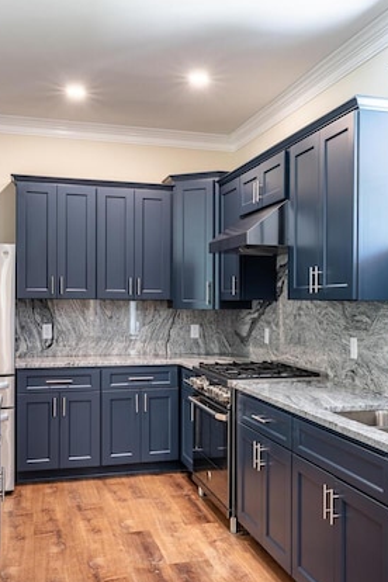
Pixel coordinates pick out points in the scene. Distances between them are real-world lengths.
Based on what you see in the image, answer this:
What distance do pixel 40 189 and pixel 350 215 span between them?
3.13 m

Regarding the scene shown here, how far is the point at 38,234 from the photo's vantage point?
596 centimetres

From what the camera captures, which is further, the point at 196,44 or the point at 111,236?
the point at 111,236

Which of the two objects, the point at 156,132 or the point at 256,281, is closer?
the point at 256,281

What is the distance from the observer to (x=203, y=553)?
13.4 ft

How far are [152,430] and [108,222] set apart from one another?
5.57 feet

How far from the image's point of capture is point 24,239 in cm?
593

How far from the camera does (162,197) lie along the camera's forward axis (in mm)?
6226

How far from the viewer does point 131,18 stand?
4.01m

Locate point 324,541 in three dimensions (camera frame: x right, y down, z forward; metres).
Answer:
(0.54, 1.04, 3.04)

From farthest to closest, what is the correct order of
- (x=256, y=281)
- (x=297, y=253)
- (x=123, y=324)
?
(x=123, y=324) > (x=256, y=281) > (x=297, y=253)

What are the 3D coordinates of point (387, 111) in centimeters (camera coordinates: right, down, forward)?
(94, -88, 352)

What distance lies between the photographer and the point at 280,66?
15.4ft

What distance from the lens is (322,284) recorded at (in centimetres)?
384

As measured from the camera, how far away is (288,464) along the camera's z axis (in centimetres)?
344

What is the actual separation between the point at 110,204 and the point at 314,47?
2.39m

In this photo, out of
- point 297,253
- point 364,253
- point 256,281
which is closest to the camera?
point 364,253

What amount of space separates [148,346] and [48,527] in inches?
87.5

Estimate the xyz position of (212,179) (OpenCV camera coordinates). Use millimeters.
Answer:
(167, -904, 6011)

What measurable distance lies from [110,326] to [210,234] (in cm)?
124

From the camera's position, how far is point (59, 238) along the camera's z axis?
19.7 feet

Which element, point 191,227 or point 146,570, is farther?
point 191,227

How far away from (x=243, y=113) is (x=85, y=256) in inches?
67.1
